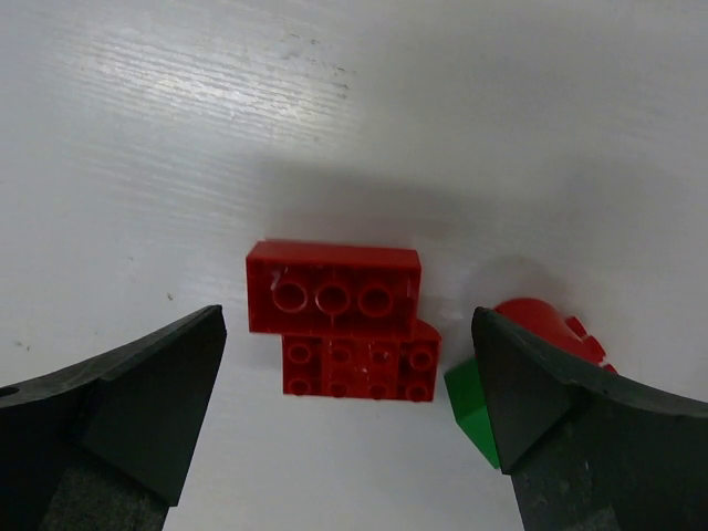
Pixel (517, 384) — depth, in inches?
It's roughly 4.2 inches from the lens.

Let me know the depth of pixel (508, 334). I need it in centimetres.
The camera is 11.4 centimetres from pixel (508, 334).

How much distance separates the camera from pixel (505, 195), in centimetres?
I'd estimate 17.1 centimetres.

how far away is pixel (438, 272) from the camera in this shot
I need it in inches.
About 7.2 inches.

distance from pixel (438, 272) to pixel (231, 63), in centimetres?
It comes to 11.3 centimetres.

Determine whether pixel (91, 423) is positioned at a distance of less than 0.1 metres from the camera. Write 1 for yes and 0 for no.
1

